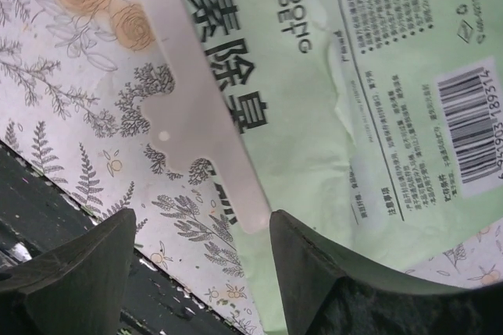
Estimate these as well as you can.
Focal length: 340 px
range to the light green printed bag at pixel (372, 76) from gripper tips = 4.9 inches
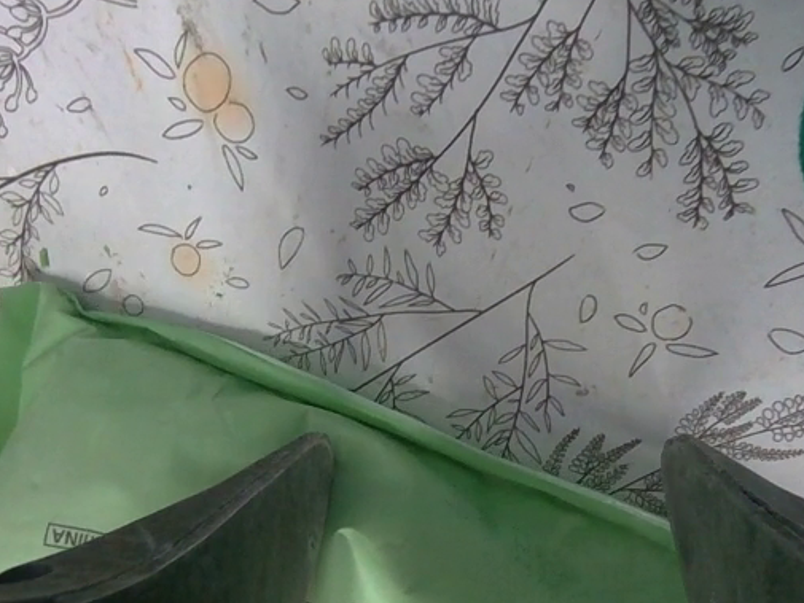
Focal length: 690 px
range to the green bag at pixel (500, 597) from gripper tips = 1.2 inches
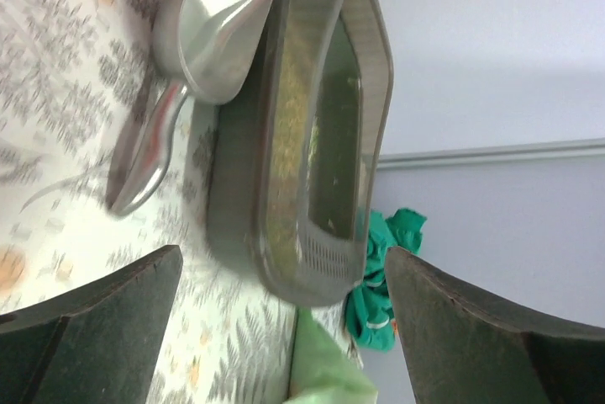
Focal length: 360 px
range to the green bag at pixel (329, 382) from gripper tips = 12.2 inches
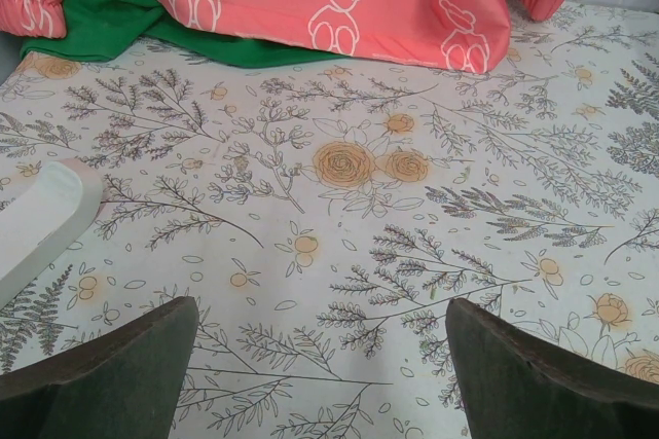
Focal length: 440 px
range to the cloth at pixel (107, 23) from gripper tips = 12.5 inches
